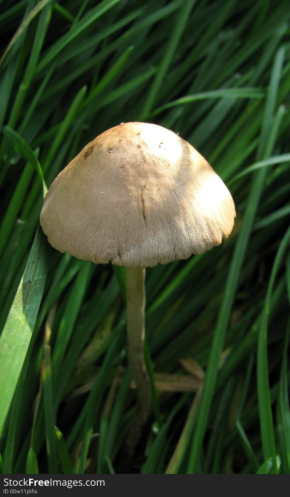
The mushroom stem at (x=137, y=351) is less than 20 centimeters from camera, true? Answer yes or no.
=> yes
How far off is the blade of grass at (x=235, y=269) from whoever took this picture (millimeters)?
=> around 142 millimeters
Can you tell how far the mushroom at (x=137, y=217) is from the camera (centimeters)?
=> around 10.3 centimeters
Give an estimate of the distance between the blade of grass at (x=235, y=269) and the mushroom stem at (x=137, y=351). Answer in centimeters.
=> around 3.1 centimeters
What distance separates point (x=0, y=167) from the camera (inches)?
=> around 5.6 inches
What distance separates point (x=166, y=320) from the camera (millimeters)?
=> around 156 millimeters
